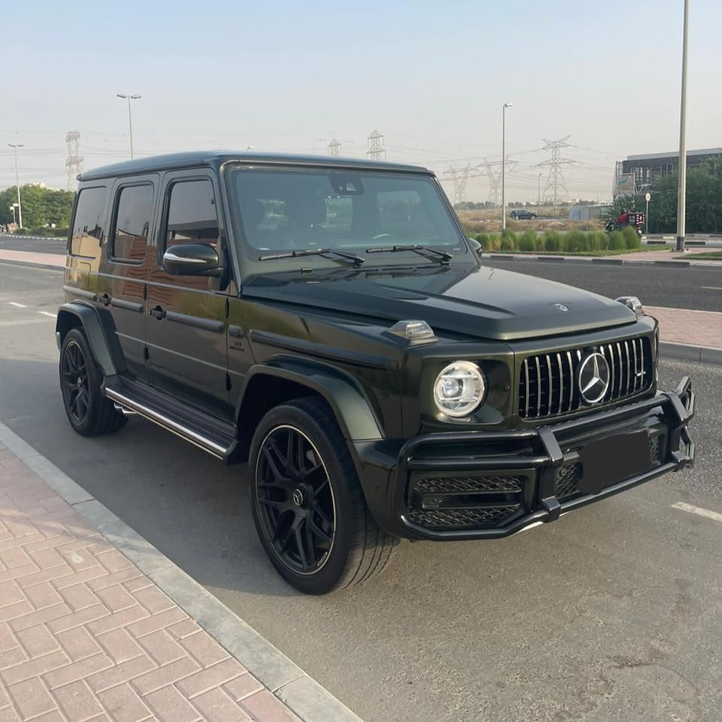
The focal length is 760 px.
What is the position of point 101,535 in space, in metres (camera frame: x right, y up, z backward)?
(-1.38, -0.93, -4.02)

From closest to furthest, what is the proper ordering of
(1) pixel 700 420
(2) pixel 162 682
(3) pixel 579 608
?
(2) pixel 162 682
(3) pixel 579 608
(1) pixel 700 420

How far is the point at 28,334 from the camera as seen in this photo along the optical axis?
37.7 feet

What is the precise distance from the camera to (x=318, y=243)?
4.21 meters

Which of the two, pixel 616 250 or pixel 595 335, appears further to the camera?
pixel 616 250

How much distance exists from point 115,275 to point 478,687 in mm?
3778

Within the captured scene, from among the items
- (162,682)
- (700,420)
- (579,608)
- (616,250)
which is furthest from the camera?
(616,250)

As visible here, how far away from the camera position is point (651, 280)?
1728 centimetres

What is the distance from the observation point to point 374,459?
300 centimetres

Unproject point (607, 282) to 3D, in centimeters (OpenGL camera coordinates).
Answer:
(547, 175, -1675)

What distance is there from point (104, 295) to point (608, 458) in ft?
12.6

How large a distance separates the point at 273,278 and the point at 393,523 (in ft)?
5.02

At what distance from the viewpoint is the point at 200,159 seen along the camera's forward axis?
429cm

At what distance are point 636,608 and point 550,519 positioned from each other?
741 millimetres

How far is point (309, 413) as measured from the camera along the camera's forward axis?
3289mm

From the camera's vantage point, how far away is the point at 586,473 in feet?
10.4

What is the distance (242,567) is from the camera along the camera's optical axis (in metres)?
3.79

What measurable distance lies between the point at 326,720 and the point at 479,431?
3.94 feet

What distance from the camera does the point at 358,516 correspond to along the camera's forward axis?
10.3ft

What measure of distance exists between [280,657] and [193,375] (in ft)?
6.55

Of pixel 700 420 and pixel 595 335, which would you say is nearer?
pixel 595 335

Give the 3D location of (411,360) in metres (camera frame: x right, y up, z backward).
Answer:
(0.20, 0.00, -2.96)

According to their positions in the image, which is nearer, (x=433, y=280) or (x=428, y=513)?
(x=428, y=513)
